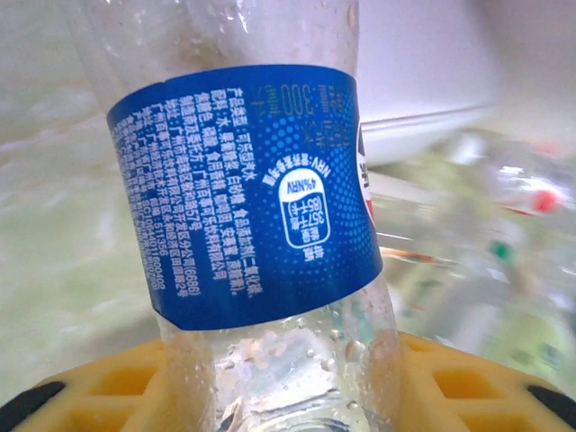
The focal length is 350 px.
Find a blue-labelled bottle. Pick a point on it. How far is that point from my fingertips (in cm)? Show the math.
Where the fingertips would meet: at (292, 326), depth ≈ 9.5 cm
Blue-labelled bottle: at (227, 96), depth ≈ 5.5 cm
Ahead = object depth - fingertip depth = 5.5 - 9.5 = -4.0 cm
Right of the fingertips ≈ -1.1 cm
Down from the fingertips ≈ -4.8 cm
Distance = √(ahead² + right² + down²) = √((-4.0)² + (-1.1)² + (-4.8)²) = 6.3 cm
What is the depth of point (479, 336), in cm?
34.3
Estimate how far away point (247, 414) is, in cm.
6.1
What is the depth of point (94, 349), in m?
0.23
